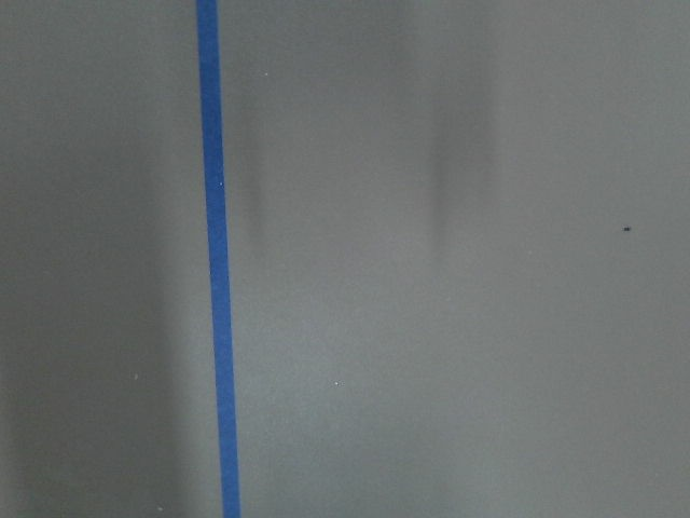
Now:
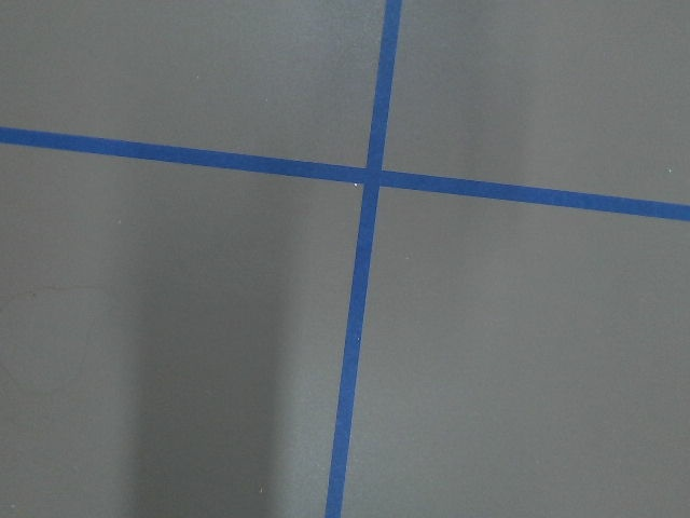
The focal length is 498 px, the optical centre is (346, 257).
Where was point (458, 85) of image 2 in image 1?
out of view
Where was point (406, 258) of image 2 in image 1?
[267, 75]
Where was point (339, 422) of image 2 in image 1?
[216, 287]
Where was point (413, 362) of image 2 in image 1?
[293, 204]
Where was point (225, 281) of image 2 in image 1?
[38, 131]
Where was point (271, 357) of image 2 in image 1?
[118, 221]
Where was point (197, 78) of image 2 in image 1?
out of view
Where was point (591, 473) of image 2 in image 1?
[509, 303]
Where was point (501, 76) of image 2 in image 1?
out of view
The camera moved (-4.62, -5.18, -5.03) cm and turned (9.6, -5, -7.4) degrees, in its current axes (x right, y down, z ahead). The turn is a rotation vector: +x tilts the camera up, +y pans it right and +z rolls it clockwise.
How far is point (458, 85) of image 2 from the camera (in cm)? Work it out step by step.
Same point in image 1: out of view, so can't triangulate
Estimated depth ≈ 31.2 cm
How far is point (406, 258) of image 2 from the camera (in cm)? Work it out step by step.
Same point in image 1: (267, 75)
Lens distortion: small
Without the rotation = (267, 75) rotated by (-9.6, 5, 7.4) degrees = (331, 160)
Disparity in y = 160 - 258 = -98 px
Pixels from centre = 160 - 257 = -97 px
Depth = (focal length × move down - pixels from centre × move ahead) / disparity = (498 × (-5.18) - (-97) × (-5.03)) / (-98) = (-2579.64 - 487.91) / (-98) = -3067.55 / (-98) = 31.3 cm
